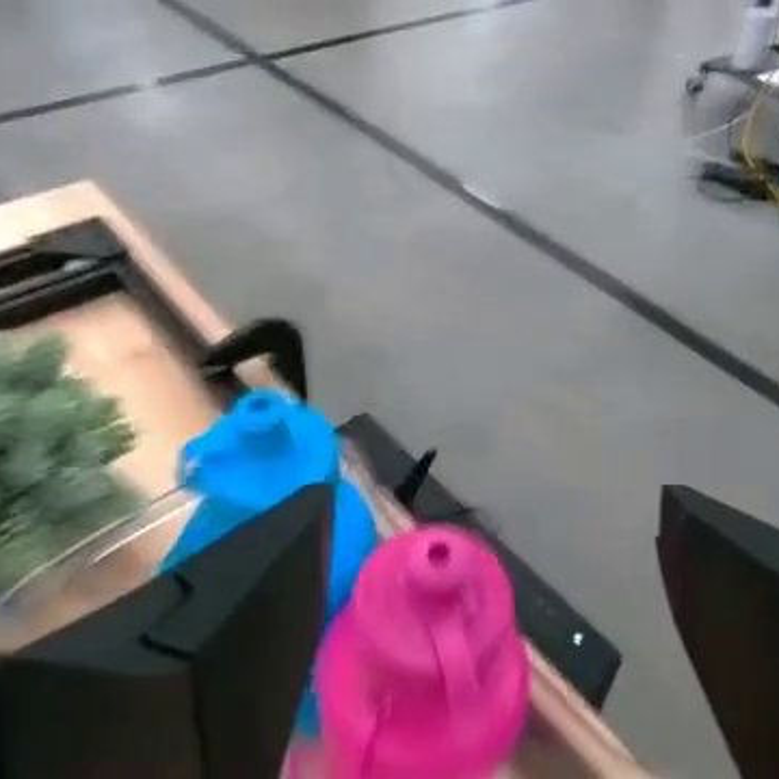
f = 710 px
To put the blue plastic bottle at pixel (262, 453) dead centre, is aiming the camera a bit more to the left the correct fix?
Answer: Yes
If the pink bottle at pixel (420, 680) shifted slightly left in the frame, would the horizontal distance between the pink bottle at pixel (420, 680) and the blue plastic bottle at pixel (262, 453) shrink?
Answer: Yes
